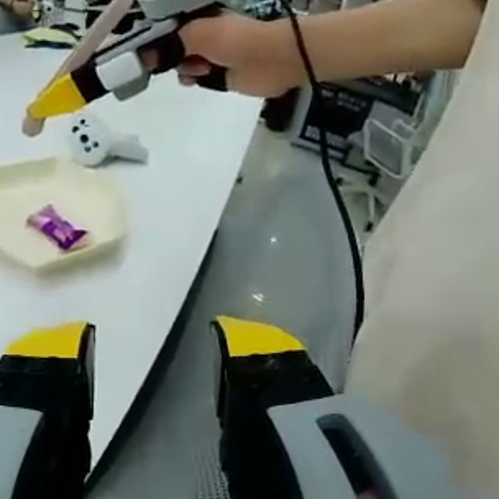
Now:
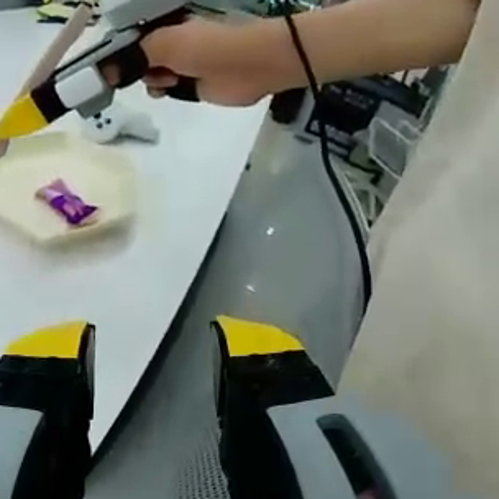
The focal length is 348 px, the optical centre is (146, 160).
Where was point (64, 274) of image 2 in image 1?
[57, 299]
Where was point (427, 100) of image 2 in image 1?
[419, 97]
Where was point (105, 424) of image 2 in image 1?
[105, 439]
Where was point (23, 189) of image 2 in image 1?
[14, 217]
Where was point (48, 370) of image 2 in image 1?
on the gripper
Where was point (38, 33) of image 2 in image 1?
[28, 58]
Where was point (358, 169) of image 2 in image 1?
[355, 171]
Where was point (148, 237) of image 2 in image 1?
[139, 257]
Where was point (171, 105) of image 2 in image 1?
[160, 124]
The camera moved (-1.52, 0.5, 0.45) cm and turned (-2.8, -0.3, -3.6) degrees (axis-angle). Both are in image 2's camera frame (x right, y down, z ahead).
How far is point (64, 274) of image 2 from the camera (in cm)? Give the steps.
Same point in image 1: (57, 299)
Lens distortion: too large to triangulate
Depth by eye ~ 33.2 cm
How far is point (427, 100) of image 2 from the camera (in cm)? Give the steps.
Same point in image 1: (419, 97)
Lens distortion: too large to triangulate
Depth by eye ~ 209.0 cm
